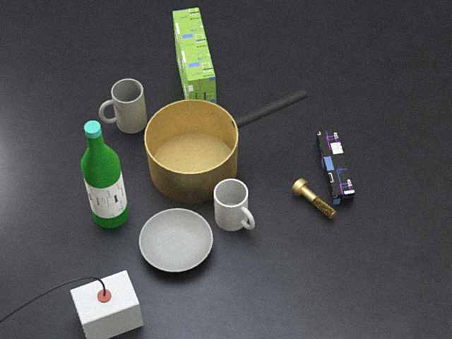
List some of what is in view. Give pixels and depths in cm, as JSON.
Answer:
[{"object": "bottle", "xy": [103, 180], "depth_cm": 181.4}, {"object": "mug", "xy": [127, 106], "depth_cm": 202.6}]

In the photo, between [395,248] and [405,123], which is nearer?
[395,248]

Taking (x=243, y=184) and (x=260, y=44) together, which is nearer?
(x=243, y=184)

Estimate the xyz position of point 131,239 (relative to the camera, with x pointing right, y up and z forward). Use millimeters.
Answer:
(-201, -148, 1940)

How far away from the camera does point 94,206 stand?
6.240 feet

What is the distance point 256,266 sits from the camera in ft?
6.22

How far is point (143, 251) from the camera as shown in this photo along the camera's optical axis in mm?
1887

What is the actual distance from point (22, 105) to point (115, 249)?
0.47 metres

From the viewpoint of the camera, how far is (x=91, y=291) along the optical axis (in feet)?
5.78

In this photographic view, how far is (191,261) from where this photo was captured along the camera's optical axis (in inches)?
74.70

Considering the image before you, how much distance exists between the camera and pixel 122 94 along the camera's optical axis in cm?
208.9

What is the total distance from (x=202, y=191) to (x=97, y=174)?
0.848 feet

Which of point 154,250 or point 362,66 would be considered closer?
point 154,250

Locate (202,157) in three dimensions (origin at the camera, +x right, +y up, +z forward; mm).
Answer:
(-53, 28, 2058)

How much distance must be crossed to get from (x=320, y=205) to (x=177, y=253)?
320mm

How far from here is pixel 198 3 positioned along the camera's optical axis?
234.7 centimetres

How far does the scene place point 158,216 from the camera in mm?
1936

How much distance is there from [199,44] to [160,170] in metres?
0.31
